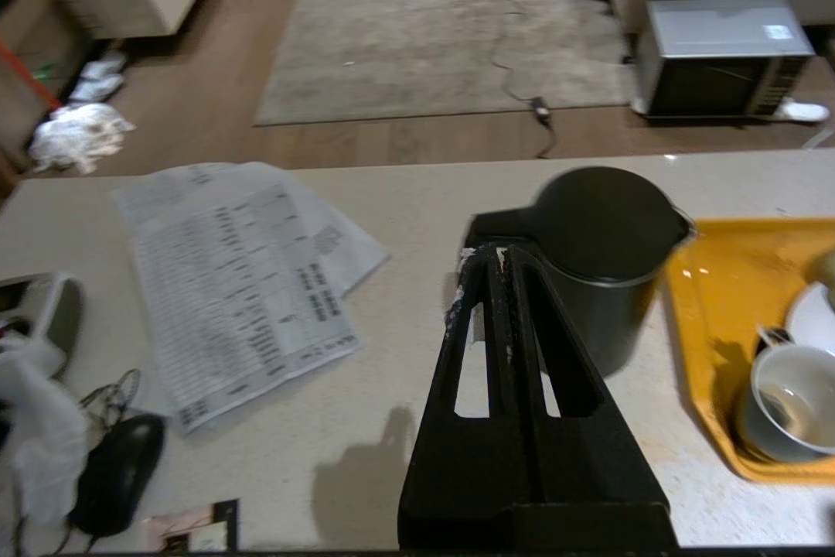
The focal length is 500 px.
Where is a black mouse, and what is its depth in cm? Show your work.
Pixel: (122, 461)
Opposite edges: (87, 460), (146, 486)
Size in pixels = sqrt((146 - 87)**2 + (486 - 460)**2) = 64 px
Physical size ~ 6.0 cm
Distance from the camera = focal length * physical size / size in pixels = 500 * 6.0 / 64 = 46.9 cm
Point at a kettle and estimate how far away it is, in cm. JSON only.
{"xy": [603, 223], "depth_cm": 38.9}
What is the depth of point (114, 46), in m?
2.278
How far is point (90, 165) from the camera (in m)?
1.923
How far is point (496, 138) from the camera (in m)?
1.892
